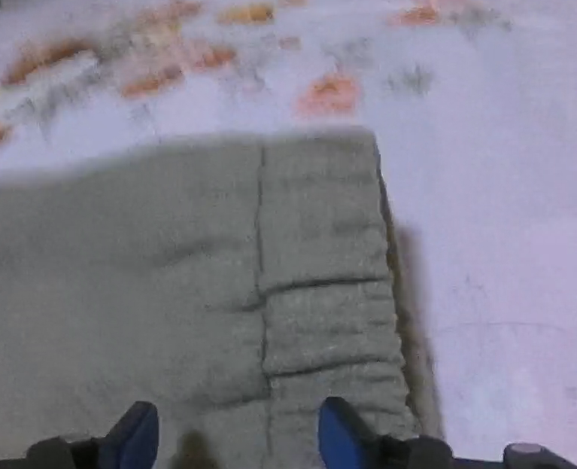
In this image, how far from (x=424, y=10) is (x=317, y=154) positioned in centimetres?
39.5

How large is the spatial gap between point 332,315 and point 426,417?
0.07 metres

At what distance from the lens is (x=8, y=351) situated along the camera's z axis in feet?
0.66

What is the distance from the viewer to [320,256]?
0.605 feet

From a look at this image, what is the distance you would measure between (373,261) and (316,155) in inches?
2.14

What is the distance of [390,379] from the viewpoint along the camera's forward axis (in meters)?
0.16

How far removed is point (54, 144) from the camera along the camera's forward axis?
17.38 inches

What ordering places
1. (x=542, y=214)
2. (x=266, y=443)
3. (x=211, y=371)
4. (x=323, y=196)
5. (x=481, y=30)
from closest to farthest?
(x=266, y=443) → (x=211, y=371) → (x=323, y=196) → (x=542, y=214) → (x=481, y=30)

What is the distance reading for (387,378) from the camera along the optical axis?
156mm

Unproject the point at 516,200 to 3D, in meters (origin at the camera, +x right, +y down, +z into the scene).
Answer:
(0.127, -0.021, 0.293)

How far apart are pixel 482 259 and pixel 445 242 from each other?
0.071 feet

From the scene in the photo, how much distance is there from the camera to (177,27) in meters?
0.63

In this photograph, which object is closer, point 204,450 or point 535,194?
point 204,450

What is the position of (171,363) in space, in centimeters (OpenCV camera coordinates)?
(-3.9, 4.3, 18.0)

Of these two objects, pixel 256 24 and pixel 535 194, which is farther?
pixel 256 24

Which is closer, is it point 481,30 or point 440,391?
point 440,391

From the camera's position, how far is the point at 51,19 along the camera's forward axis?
0.89m

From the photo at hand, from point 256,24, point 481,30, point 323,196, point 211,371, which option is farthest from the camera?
point 256,24

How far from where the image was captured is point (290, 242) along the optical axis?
19.0 centimetres

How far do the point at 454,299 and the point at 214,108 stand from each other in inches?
10.21

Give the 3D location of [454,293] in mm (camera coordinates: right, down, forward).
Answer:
(78, 26, 252)

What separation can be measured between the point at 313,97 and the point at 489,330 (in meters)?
0.25

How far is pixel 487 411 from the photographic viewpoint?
0.664 ft
